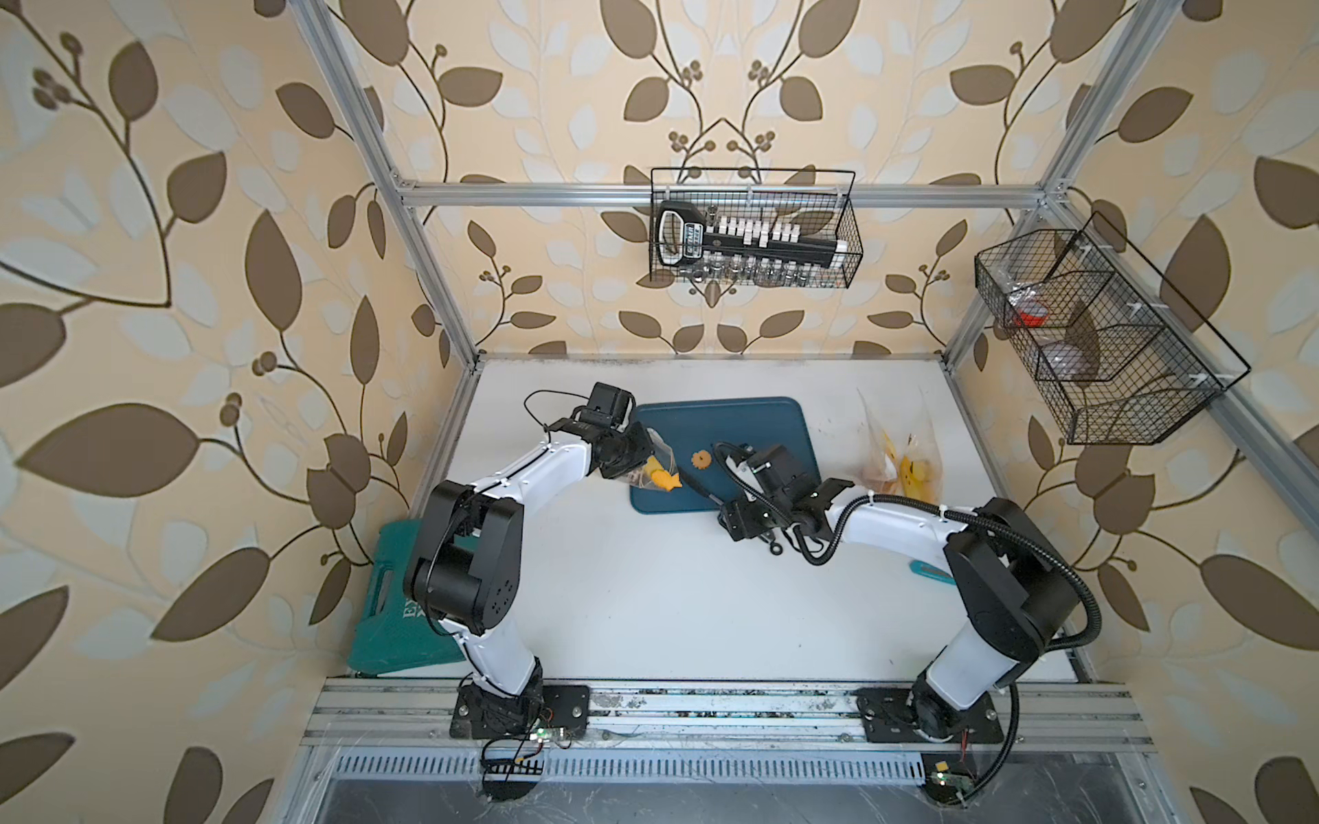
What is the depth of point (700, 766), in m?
0.716
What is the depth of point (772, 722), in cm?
75.1
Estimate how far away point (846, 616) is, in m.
0.841
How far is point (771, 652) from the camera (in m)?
0.810
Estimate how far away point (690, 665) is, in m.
0.802
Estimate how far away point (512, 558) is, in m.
0.499
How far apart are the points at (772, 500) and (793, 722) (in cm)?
32.5
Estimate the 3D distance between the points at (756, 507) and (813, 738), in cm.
34.3
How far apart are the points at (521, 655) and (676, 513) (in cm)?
39.1
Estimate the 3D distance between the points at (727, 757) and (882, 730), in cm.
23.0
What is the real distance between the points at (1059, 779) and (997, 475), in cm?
54.4
